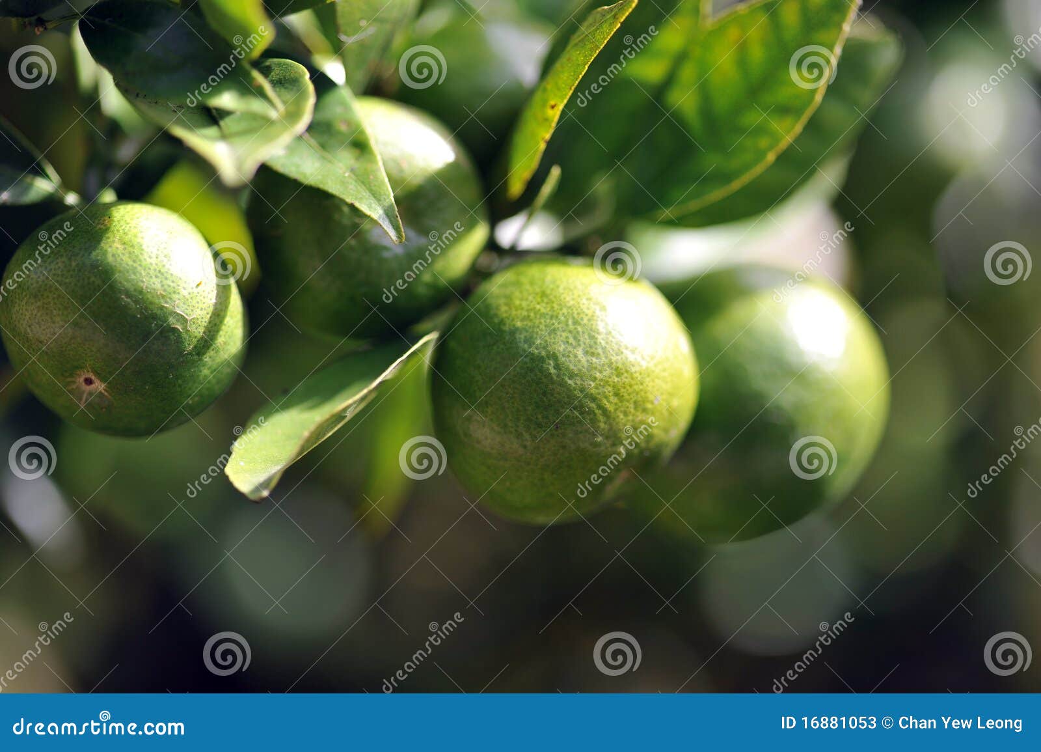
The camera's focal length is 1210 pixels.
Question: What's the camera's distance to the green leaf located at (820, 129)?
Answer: 22 centimeters

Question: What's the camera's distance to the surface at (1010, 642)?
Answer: 28 centimeters

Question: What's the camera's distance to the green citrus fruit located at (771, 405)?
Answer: 21 centimeters

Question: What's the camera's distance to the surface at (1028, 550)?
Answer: 28 centimeters

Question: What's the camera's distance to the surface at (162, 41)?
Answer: 17 centimeters

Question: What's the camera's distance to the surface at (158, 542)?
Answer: 26 centimeters

